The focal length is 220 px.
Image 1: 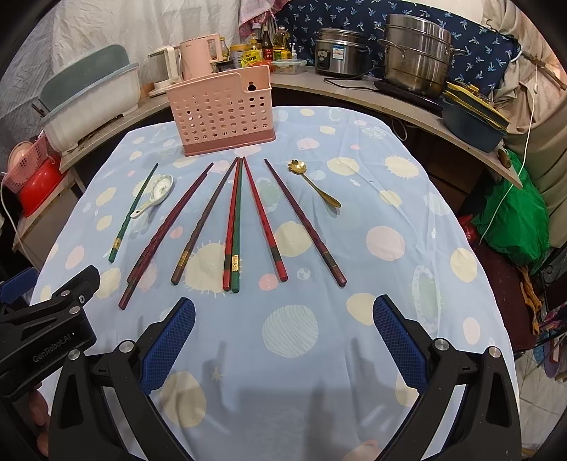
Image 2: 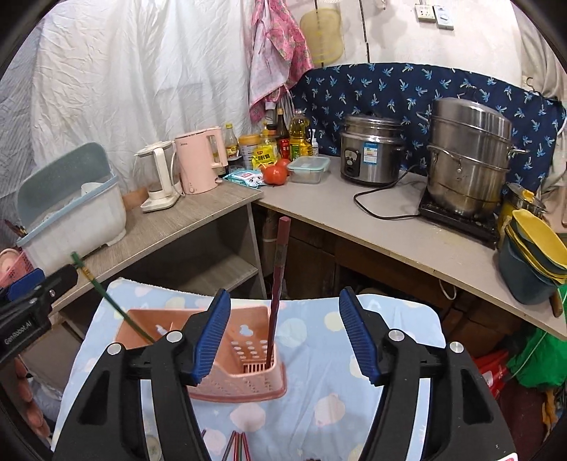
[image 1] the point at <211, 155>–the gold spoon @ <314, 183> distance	206 millimeters
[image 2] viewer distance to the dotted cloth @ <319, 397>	242 millimeters
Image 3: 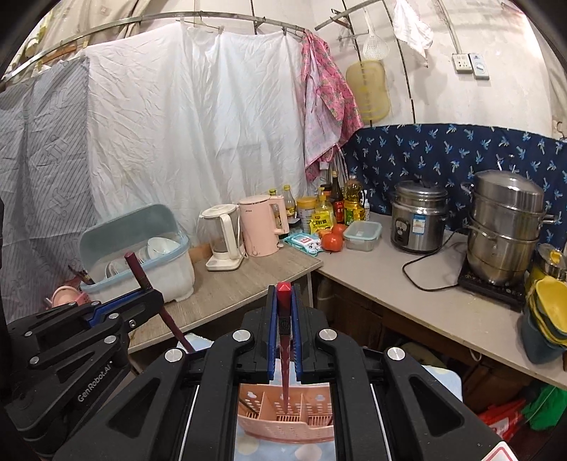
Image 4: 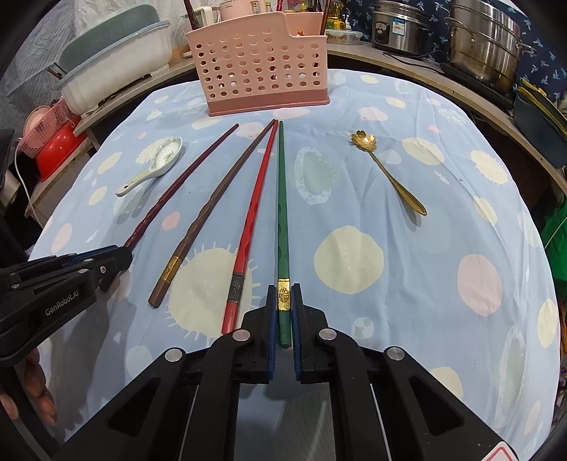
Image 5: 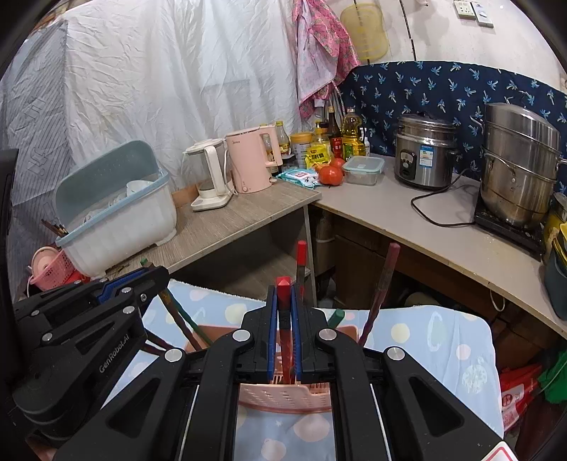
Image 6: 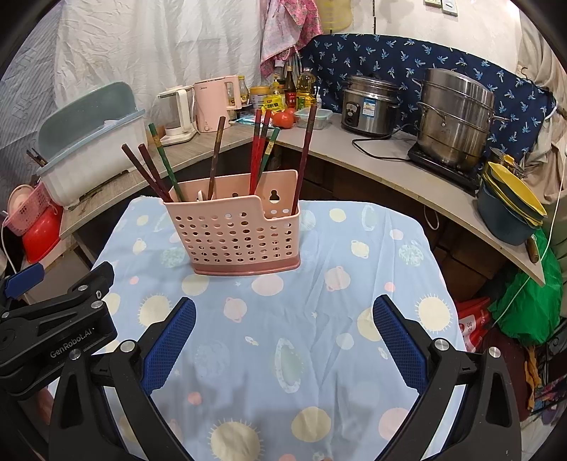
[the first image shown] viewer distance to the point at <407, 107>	549 millimeters
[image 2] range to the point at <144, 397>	230 millimeters
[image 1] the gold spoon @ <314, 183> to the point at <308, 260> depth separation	73 millimeters
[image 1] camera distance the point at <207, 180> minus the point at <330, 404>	189 millimeters
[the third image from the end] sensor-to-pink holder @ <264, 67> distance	223 millimeters
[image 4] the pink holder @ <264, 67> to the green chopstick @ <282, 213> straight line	216 millimeters
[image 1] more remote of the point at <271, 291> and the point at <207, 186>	the point at <207, 186>
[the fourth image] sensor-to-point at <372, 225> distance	148 millimeters
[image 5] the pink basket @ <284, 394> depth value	183 millimeters
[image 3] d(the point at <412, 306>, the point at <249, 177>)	855 millimeters
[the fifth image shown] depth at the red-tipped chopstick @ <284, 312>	113 millimeters
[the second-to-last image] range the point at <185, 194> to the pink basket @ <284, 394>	814 millimeters
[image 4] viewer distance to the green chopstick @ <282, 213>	160 millimeters
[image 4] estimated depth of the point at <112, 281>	140 millimeters
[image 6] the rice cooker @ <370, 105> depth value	705 millimeters
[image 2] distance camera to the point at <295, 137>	942 millimeters
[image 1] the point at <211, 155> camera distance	369 millimeters
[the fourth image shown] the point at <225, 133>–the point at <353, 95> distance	211 millimeters
